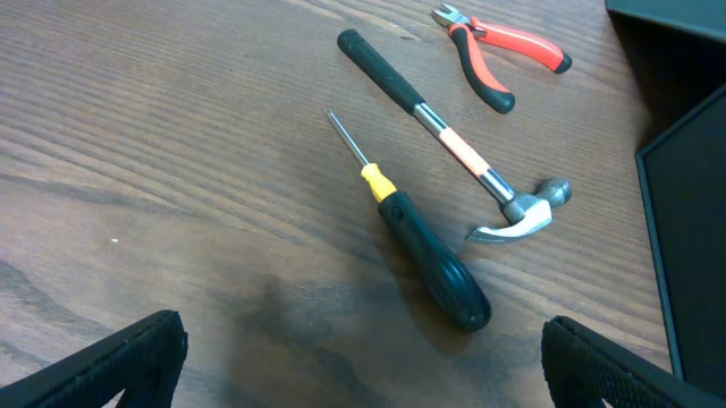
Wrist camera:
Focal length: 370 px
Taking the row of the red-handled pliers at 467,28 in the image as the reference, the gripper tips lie below it.
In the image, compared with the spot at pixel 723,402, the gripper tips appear higher.
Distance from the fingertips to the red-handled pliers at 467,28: 0.250 m.
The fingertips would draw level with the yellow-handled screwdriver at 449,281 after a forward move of 0.066 m.
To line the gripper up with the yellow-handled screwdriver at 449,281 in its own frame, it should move 0.039 m right and 0.034 m down.
